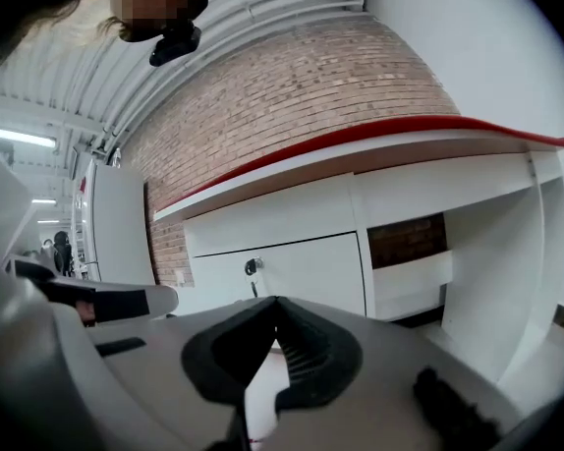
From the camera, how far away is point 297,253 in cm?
20.8

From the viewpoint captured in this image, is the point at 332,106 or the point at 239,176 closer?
the point at 239,176

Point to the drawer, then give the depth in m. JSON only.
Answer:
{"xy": [303, 267], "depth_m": 0.206}

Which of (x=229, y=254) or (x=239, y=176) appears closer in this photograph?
(x=239, y=176)

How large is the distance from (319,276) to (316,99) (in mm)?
995

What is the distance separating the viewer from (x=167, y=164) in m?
1.086

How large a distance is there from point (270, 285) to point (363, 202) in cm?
18.3

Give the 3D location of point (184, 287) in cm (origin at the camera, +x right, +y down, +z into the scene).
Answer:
(-81.4, 52.0, 104.8)

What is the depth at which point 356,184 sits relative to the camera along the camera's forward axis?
18.2 centimetres

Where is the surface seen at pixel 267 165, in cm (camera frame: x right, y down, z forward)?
(-1.5, -6.5, 15.3)

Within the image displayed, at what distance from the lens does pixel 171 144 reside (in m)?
1.075

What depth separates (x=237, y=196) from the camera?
199mm

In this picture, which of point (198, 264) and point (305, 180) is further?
point (198, 264)

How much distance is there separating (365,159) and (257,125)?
921 mm

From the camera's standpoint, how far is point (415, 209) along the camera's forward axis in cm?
17.1

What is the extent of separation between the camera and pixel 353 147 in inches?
4.96

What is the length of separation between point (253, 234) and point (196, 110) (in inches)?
57.55

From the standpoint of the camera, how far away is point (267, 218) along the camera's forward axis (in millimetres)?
219
